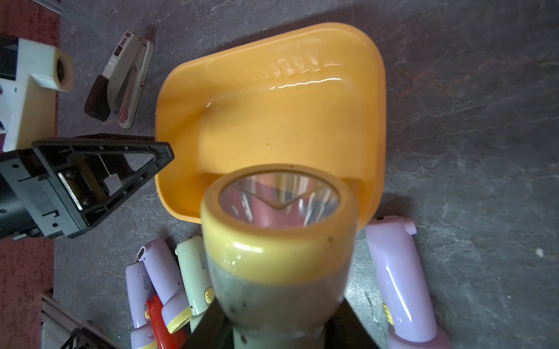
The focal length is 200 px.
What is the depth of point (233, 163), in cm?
26.2
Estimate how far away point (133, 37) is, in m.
0.314
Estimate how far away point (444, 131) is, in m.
0.176
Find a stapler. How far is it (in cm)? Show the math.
Location: (115, 92)
Endpoints: (107, 119), (134, 34)
Apparent size = sqrt((134 - 107)^2 + (119 - 34)^2) = 89 px
Physical size: about 13.9 cm
Depth = focal length * physical size / apparent size = 200 * 13.9 / 89 = 31.2 cm
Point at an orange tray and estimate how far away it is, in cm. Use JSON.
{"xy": [284, 98], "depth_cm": 23.3}
